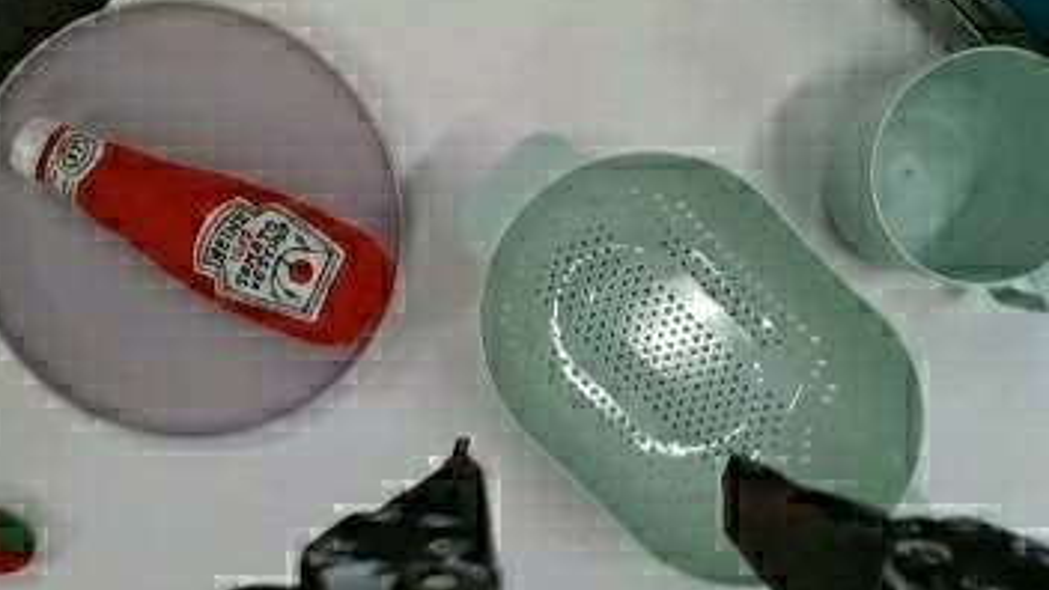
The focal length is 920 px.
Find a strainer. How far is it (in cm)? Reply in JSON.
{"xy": [695, 353], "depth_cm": 51.2}
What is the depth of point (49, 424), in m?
0.551
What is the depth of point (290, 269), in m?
0.485
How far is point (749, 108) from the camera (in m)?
0.563
